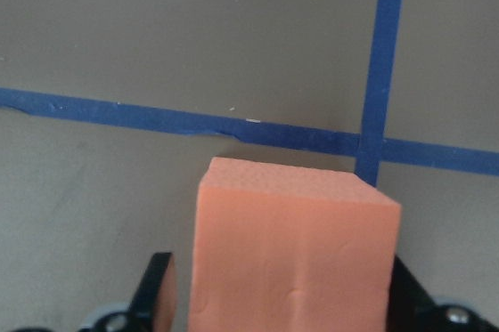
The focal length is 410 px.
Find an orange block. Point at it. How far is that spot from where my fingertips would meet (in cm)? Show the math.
Where the fingertips would meet: at (271, 269), depth: about 16.0 cm
Orange block: at (295, 247), depth: about 11.4 cm
Forward = object depth - fingertip depth = 11.4 - 16.0 = -4.6 cm
Right of the fingertips: about 0.3 cm
Down from the fingertips: about -2.3 cm
Distance = sqrt(forward^2 + right^2 + down^2) = sqrt((-4.6)^2 + 0.3^2 + (-2.3)^2) = 5.2 cm
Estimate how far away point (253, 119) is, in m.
0.172
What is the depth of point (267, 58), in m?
0.171
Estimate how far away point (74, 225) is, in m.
0.175
